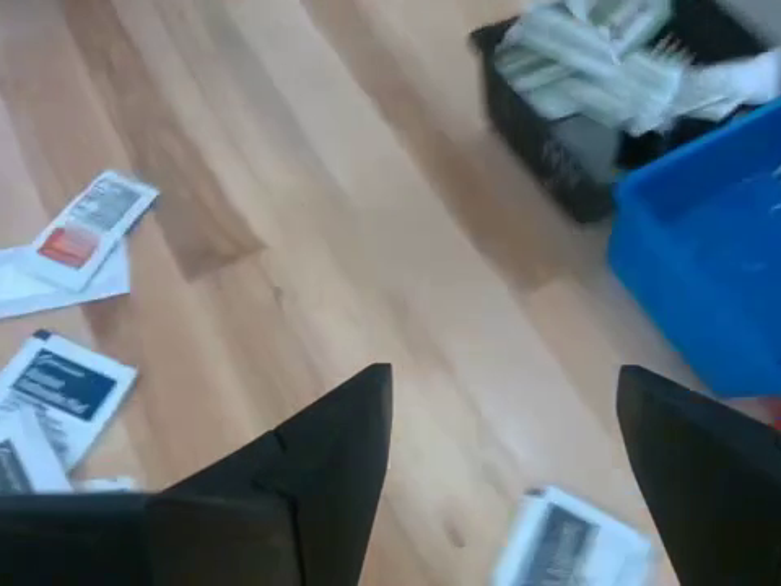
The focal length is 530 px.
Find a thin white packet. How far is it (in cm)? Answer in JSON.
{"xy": [62, 259], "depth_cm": 24.2}
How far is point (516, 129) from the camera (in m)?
0.274
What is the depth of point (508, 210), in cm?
28.4
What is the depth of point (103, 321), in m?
0.233
